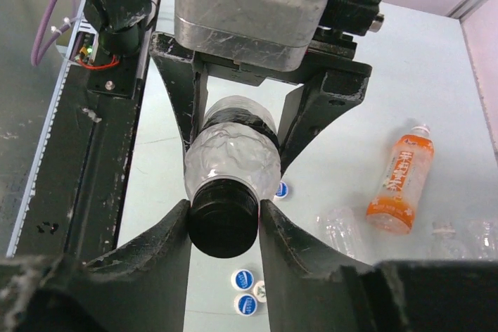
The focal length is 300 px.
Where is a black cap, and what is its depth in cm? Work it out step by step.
Position in the image: (224, 209)
Opposite edges: (222, 179), (222, 257)
Size in pixels = 257 - 179 = 78 px
True size ≈ 3.4 cm
Depth = focal length · true size / size in pixels = 300 · 3.4 / 78 = 13.1 cm
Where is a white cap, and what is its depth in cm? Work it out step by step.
Position in the image: (245, 302)
Opposite edges: (233, 304), (257, 304)
Size in pixels = 257 - 233 = 24 px
True size ≈ 3.2 cm
Depth = focal length · true size / size in pixels = 300 · 3.2 / 24 = 40.0 cm
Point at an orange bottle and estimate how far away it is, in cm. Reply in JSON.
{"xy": [392, 207], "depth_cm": 45.7}
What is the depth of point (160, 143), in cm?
48.1
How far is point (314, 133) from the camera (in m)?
0.179
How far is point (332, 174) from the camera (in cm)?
52.3
